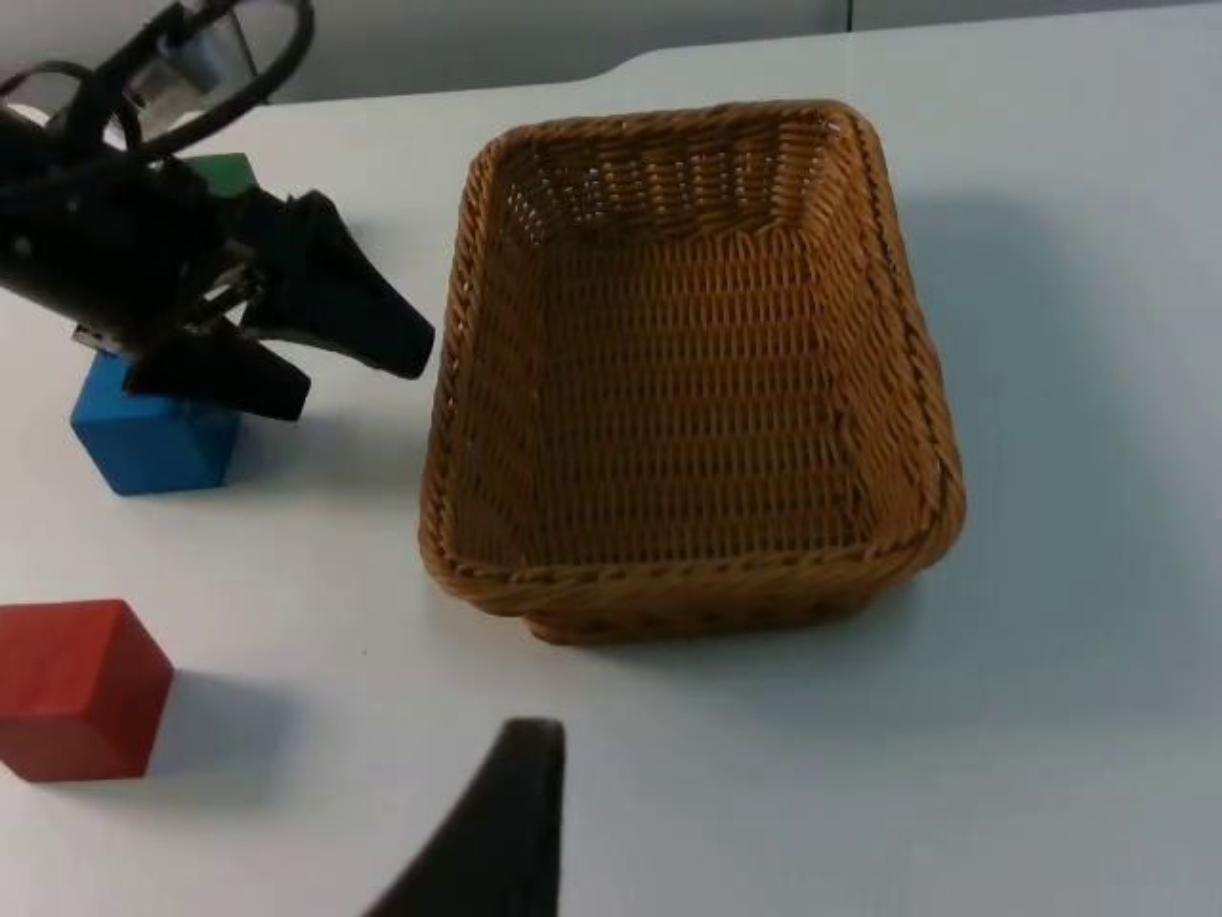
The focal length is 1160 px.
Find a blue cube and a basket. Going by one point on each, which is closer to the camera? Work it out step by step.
Blue cube: at (157, 444), depth ≈ 51.6 cm
Basket: at (669, 574), depth ≈ 40.0 cm
Depths: 40.0 < 51.6
Closer to the camera: basket
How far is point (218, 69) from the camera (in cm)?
43.5
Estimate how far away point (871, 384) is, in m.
0.462
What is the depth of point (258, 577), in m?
0.503
